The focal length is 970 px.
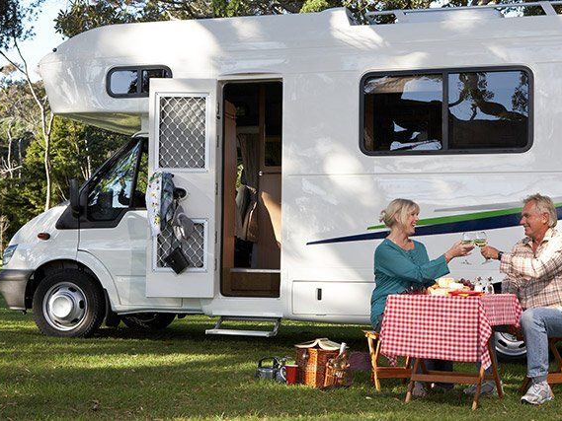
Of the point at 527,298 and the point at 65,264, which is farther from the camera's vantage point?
the point at 65,264

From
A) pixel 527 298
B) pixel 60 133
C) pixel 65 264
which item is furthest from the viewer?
pixel 60 133

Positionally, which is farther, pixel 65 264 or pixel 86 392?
pixel 65 264

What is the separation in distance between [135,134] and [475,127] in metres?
3.26

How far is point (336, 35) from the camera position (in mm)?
8638

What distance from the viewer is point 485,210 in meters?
8.15

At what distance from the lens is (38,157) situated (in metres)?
43.3

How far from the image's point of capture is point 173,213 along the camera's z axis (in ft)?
28.9

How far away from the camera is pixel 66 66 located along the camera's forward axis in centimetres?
938

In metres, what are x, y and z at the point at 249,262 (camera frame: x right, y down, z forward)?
(-0.33, 0.55, 10.16)

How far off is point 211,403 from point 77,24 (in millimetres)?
12296

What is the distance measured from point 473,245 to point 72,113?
15.5 feet

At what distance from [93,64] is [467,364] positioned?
4449 millimetres

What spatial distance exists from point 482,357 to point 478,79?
3.10 metres

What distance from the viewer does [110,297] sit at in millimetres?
9273

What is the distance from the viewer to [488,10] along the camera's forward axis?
8.57 meters

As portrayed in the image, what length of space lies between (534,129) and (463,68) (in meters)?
0.80

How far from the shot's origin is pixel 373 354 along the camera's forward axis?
22.1 ft

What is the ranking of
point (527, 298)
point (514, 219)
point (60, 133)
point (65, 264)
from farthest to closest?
point (60, 133) > point (65, 264) > point (514, 219) > point (527, 298)

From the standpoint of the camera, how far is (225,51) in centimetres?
893

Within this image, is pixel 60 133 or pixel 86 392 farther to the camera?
pixel 60 133

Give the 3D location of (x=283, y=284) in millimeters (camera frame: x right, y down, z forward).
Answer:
(26, 656, 8609)

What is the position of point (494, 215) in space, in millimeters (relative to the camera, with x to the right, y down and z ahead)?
(1786, 41, 8125)
